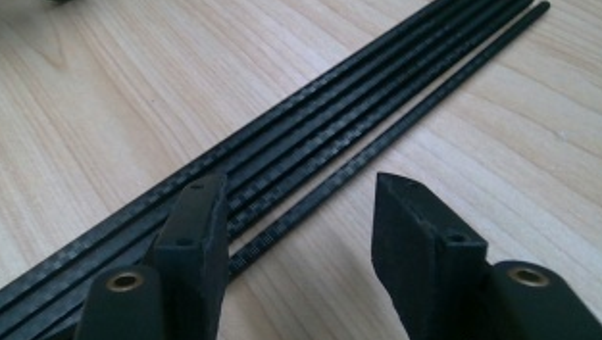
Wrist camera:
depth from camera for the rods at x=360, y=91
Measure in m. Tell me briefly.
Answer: The distance from the camera to the rods at x=360, y=91 is 0.141 m.
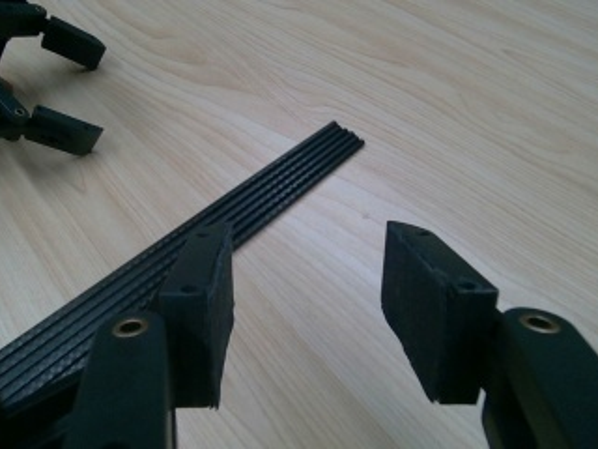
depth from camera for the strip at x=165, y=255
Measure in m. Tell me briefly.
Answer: The distance from the camera to the strip at x=165, y=255 is 0.215 m.
